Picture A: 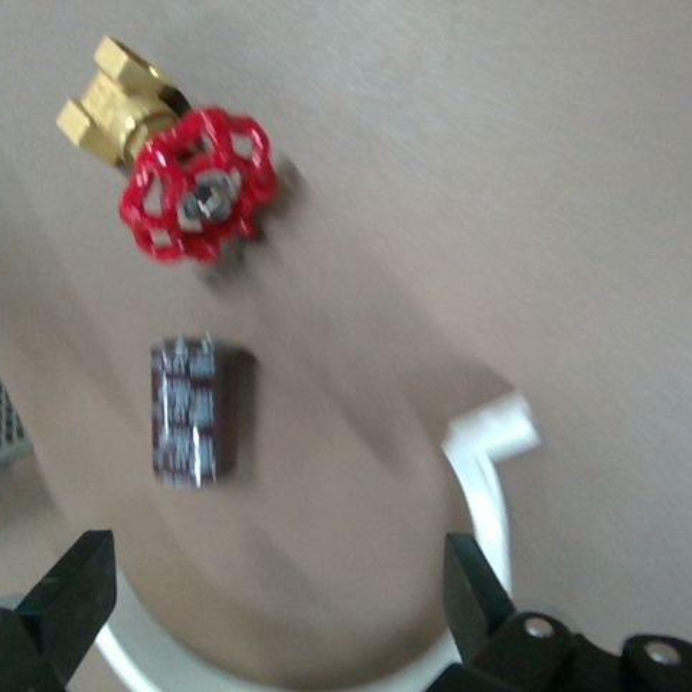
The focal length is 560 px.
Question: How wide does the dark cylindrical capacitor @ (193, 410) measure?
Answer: 29 millimetres.

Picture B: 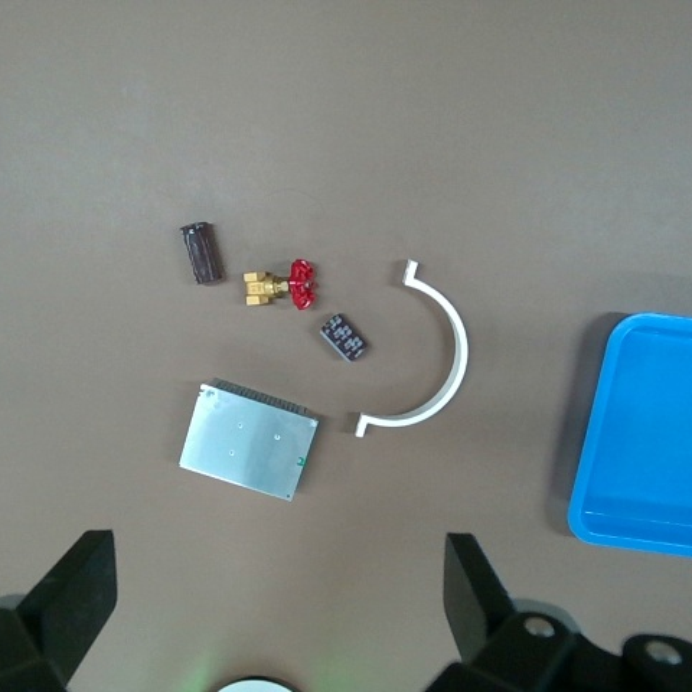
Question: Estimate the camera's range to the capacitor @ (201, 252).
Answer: 579 millimetres.

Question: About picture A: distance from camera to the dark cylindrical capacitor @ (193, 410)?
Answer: 183 millimetres.

